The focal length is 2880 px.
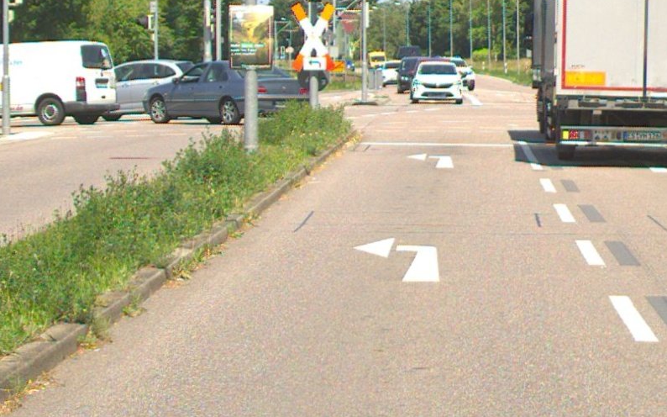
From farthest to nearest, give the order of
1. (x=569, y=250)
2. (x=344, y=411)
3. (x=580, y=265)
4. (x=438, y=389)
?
1. (x=569, y=250)
2. (x=580, y=265)
3. (x=438, y=389)
4. (x=344, y=411)

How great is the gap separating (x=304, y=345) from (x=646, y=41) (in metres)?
25.1

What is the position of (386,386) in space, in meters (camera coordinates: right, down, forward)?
(0.25, 0.83, 13.53)

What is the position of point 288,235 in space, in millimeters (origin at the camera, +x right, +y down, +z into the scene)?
(-386, 233, 24888)

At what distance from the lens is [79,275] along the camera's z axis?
17.5 m

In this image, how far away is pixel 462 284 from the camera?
19546 millimetres

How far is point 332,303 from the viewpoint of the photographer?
18.0m

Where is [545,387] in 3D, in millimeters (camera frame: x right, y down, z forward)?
(1006, 844, 13655)

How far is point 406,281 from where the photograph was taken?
2000 cm

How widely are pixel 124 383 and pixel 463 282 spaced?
22.1 feet

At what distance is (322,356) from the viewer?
1497cm

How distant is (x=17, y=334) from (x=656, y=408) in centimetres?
328

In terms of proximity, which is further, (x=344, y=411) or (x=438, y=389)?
(x=438, y=389)

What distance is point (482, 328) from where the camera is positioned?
648 inches

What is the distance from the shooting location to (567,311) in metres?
17.7

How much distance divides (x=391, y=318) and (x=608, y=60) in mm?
23300

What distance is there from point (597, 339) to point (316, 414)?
3.88m

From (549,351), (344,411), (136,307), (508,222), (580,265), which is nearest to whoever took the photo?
(344,411)

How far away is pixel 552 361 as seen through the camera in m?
14.8

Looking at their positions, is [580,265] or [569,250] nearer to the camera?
[580,265]

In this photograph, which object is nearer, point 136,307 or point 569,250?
point 136,307

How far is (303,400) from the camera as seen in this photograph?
1296 centimetres

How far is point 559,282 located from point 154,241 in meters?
2.88
